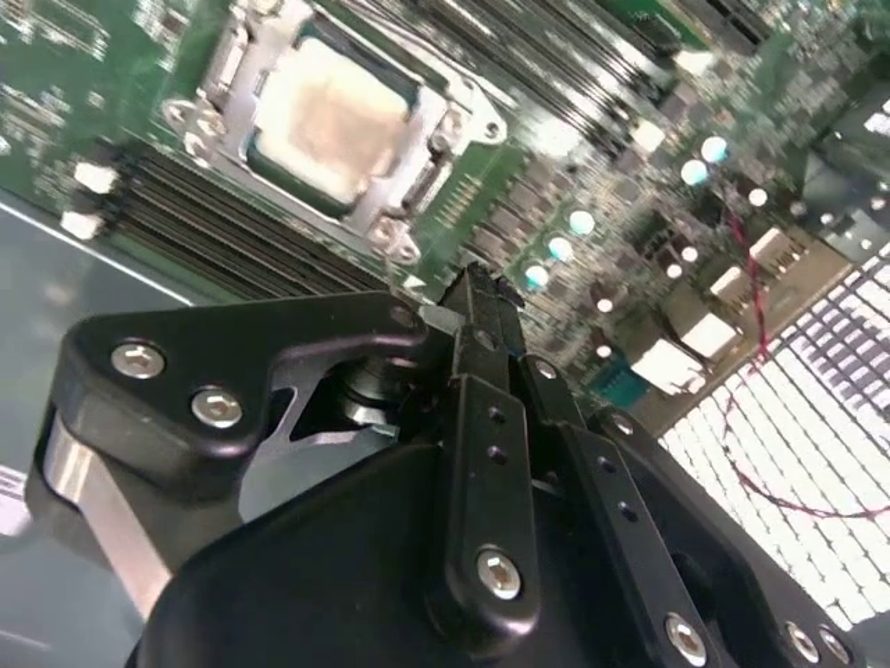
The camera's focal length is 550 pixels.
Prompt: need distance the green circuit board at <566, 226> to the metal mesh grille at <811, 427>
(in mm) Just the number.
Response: 103

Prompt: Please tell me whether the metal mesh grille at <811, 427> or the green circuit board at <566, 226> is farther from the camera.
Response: green circuit board

